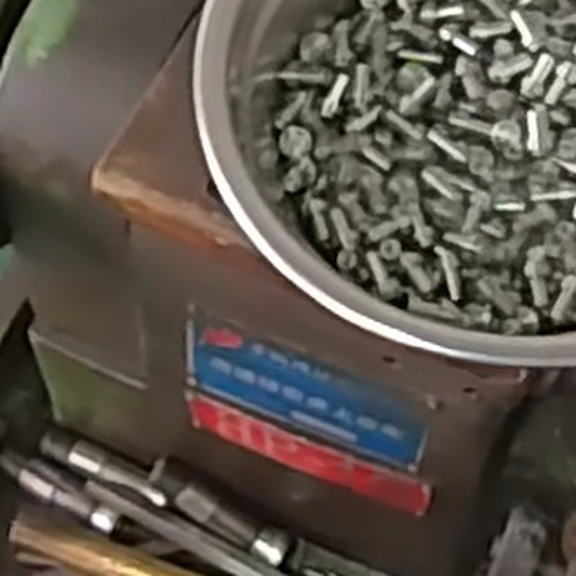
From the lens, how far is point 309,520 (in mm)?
616

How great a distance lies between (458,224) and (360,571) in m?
0.32

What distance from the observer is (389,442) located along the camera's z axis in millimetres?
484

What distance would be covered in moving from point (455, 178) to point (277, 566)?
0.972 feet

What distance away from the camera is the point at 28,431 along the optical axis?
0.66 metres

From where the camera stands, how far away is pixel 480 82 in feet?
1.23

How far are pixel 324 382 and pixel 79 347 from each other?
0.15 metres

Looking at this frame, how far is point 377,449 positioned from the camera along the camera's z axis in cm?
49.0

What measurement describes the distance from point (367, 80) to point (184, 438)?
0.27 meters

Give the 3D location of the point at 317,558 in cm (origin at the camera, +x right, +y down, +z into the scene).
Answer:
(1.5, 13.7, 63.7)

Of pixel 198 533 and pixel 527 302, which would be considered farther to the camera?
pixel 198 533

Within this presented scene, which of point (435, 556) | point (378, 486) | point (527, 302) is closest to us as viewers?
point (527, 302)

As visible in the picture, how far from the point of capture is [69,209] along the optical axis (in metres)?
0.45

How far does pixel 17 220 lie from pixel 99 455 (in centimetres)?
18.8

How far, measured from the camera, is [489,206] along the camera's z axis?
1.224ft

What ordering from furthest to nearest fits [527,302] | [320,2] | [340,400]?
[340,400]
[320,2]
[527,302]

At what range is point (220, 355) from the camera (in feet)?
1.59

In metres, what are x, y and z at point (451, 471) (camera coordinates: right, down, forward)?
(0.064, 0.072, 0.488)

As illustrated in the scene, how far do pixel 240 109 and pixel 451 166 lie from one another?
67mm

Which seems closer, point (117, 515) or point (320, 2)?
point (320, 2)

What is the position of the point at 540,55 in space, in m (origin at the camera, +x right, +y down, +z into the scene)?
(0.079, -0.072, 0.380)

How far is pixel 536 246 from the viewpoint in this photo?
367mm

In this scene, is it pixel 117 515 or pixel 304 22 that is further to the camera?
pixel 117 515
